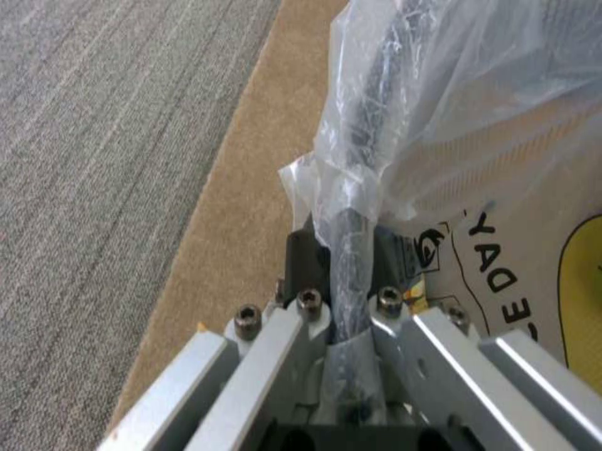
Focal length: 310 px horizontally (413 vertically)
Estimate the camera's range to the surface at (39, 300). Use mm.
391 mm
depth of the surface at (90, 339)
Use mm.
386 mm
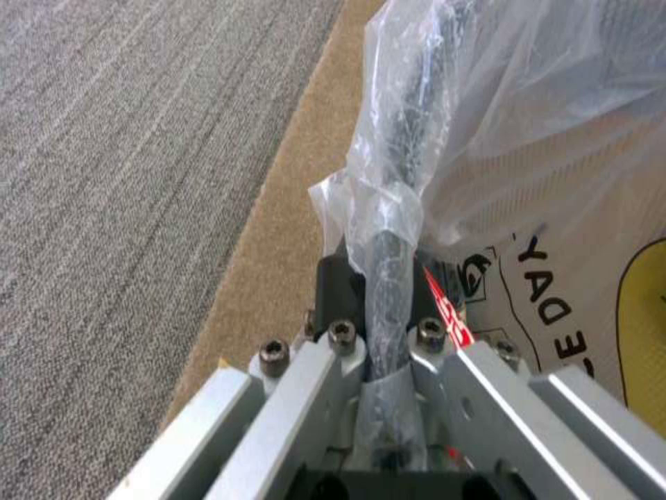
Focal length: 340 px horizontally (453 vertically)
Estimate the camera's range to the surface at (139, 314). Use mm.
375 mm
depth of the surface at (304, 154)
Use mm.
487 mm
